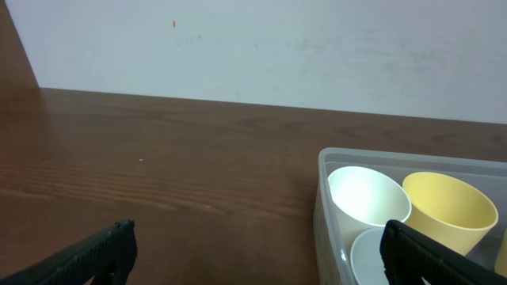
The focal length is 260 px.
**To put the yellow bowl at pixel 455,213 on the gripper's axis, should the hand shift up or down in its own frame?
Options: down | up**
down

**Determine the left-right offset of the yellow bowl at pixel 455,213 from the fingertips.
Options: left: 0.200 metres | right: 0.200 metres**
right: 0.200 metres

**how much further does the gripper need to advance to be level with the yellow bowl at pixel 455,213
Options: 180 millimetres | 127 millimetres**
127 millimetres

